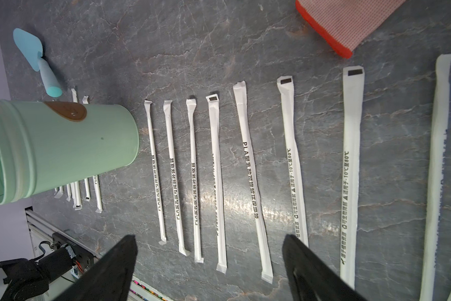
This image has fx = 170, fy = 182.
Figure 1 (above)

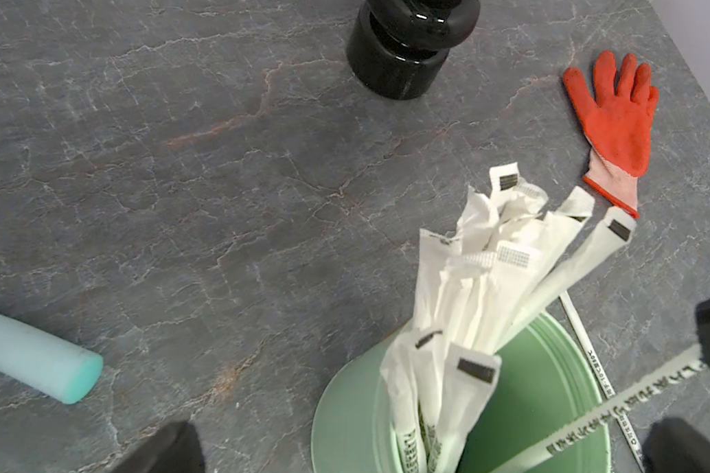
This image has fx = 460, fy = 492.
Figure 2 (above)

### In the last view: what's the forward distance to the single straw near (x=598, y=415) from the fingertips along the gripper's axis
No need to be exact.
50 mm

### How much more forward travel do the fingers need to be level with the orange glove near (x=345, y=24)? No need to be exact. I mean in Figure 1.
113 mm

